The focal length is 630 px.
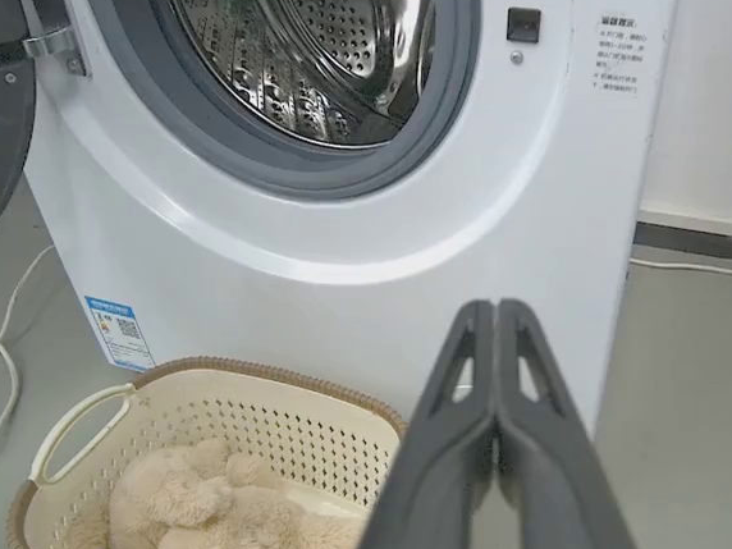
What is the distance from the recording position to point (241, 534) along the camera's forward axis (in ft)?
1.793

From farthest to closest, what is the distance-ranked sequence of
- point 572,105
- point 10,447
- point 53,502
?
point 10,447, point 53,502, point 572,105

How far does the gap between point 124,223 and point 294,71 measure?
0.924 ft

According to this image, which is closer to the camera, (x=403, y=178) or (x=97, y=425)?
(x=403, y=178)

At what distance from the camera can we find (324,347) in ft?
2.170

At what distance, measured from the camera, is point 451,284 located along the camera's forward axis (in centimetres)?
54.4

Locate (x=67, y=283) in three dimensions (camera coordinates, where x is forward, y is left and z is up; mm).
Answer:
(1080, 462, -14)

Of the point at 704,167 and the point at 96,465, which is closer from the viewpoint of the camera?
the point at 96,465

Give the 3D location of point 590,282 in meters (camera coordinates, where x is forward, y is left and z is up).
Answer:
(0.481, -0.179, -0.006)

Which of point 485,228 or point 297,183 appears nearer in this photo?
point 485,228

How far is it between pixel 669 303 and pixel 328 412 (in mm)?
571

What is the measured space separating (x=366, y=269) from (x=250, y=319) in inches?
6.38

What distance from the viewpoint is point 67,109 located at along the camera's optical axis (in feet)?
2.097

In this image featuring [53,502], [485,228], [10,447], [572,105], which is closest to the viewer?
[572,105]

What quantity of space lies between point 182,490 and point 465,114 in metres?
0.391

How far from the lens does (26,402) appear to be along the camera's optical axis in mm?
870

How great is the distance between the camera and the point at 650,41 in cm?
36.7

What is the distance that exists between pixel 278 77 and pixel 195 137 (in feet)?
0.681

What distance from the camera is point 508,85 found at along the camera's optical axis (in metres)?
0.444

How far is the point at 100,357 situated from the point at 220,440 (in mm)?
316

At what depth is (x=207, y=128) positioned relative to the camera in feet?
2.002

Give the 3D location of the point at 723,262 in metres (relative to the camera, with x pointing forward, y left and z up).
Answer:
(0.944, -0.583, 0.020)

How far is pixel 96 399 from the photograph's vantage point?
2.013ft
